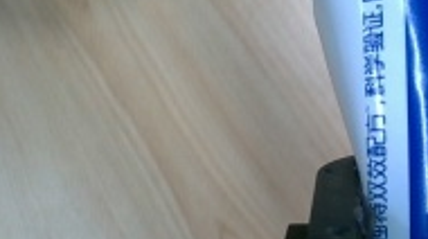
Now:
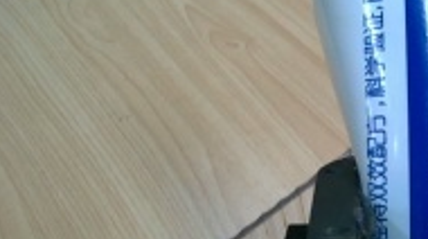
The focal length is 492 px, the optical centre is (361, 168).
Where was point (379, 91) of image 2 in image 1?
moved
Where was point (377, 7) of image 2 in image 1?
moved
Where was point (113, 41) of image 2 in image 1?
out of view
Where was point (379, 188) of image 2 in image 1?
moved
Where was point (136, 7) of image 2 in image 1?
out of view
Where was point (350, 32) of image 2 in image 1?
moved
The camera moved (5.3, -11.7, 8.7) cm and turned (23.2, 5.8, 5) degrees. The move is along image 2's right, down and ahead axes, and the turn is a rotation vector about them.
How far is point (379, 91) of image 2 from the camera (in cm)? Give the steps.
Same point in image 1: it moved, so can't triangulate
Depth ≈ 7.5 cm
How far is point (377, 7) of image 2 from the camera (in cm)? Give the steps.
Same point in image 1: it moved, so can't triangulate
Depth ≈ 7.4 cm
